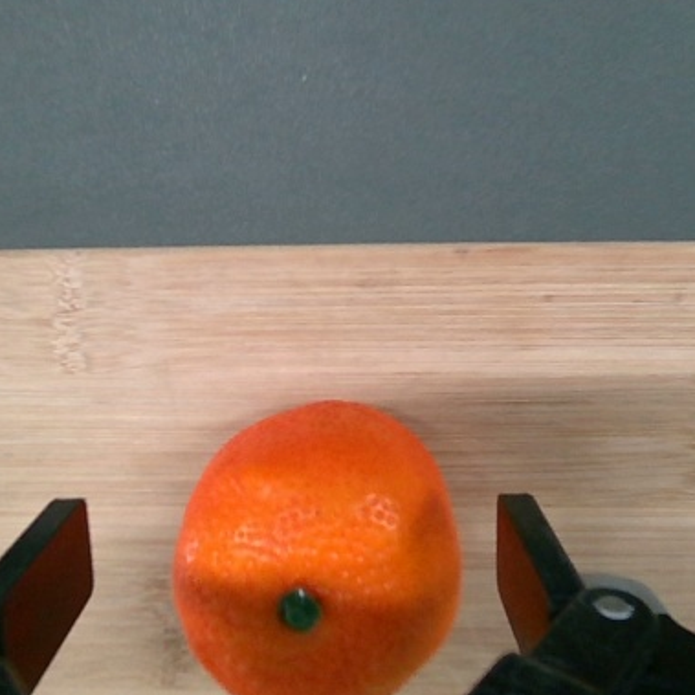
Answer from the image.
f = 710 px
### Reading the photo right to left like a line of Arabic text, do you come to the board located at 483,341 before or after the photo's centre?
before

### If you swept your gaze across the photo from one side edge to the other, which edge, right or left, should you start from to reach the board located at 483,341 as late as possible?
left

